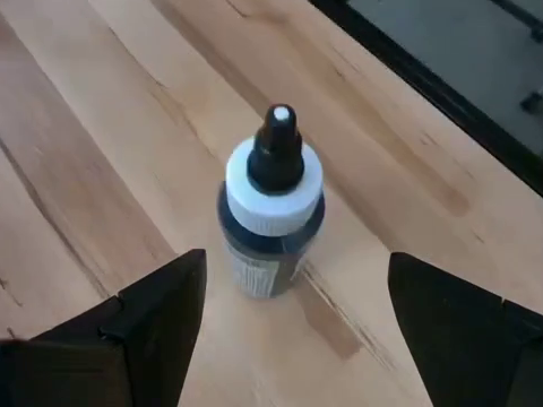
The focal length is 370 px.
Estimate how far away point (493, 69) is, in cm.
137.7
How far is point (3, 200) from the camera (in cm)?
19.4
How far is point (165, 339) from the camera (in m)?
0.073
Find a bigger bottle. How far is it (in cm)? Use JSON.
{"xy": [270, 205], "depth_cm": 9.6}
